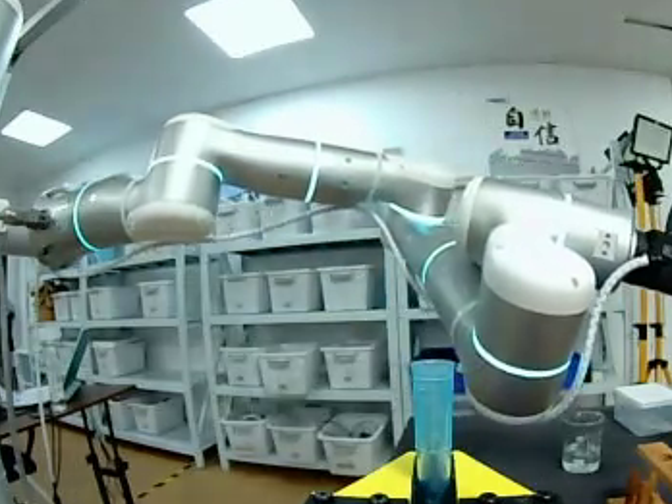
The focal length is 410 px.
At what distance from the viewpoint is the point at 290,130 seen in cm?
296.1

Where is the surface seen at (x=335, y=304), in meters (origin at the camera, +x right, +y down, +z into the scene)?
(-0.007, 0.276, 2.177)

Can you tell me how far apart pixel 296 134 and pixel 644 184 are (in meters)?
2.314

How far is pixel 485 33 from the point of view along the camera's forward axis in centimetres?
219.1

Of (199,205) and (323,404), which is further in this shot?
(323,404)

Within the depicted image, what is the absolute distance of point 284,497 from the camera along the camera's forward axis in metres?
1.852

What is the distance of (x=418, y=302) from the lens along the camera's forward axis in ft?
6.644

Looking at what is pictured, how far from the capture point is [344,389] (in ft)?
6.859

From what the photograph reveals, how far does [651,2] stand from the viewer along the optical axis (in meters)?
1.467

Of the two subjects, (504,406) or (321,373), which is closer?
(504,406)

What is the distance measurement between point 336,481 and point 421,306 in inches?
42.51

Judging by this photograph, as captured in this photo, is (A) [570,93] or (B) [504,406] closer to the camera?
(B) [504,406]

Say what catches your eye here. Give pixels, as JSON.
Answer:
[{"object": "beaker", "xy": [584, 439]}]

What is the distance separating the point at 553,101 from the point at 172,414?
3.500m

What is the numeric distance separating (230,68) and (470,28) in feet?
5.369

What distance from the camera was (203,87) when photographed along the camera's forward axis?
2.920 m

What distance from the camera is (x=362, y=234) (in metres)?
2.119

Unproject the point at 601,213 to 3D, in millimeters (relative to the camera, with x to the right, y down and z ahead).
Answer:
(266, -48, 352)
